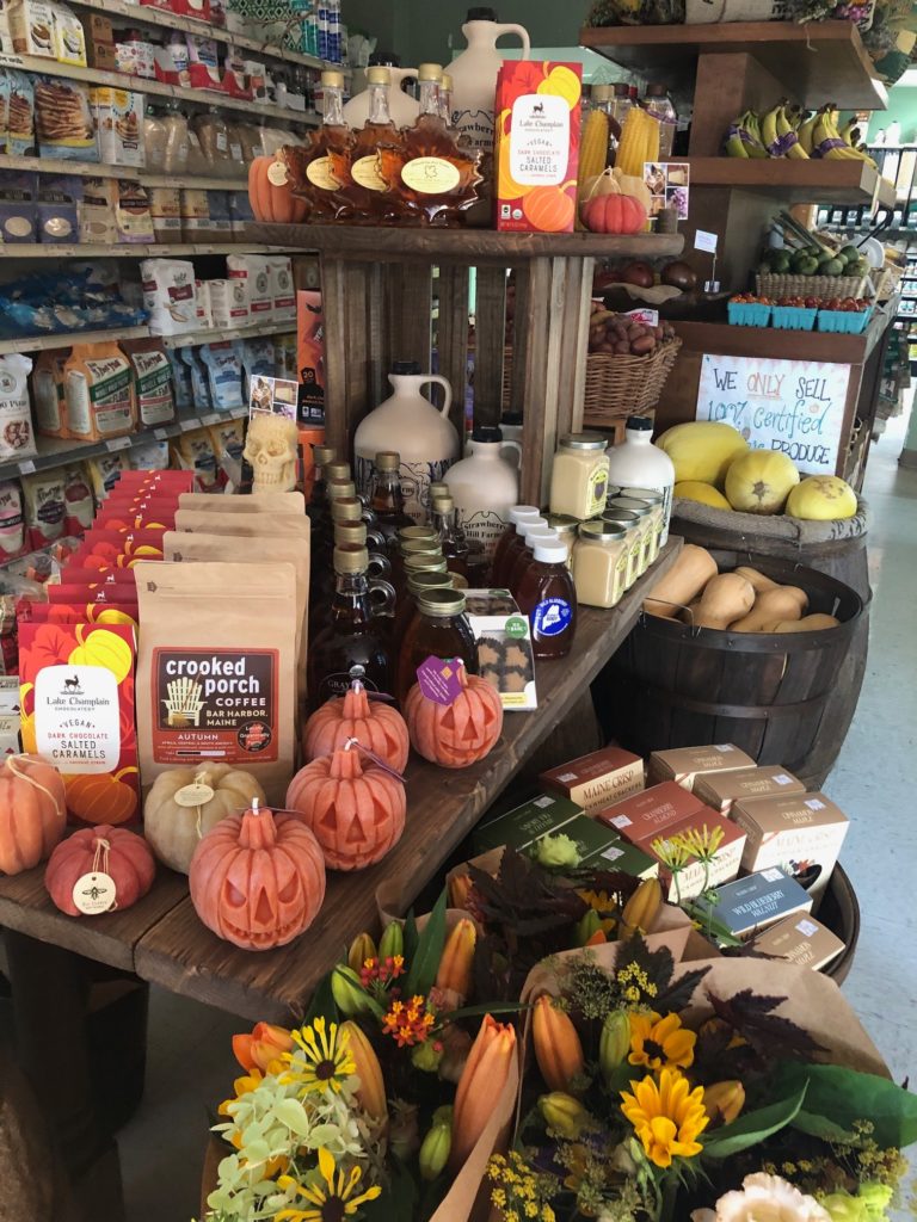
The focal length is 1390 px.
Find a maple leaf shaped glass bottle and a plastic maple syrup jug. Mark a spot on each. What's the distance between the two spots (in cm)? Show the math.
Maple leaf shaped glass bottle: pixel (430, 162), depth ≈ 158.5 cm
Plastic maple syrup jug: pixel (408, 437), depth ≈ 180.4 cm
Offset across the image ≈ 28.7 cm
Depth offset = 180.4 − 158.5 = 21.9 cm
Straight-line distance = √(offset across the image² + depth offset²) = √(28.7² + 21.9²) = 36.1 cm
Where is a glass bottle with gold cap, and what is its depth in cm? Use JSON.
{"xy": [352, 631], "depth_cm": 145.0}
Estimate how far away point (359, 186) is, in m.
1.642
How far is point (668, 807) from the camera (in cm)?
170.6
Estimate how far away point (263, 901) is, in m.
1.176
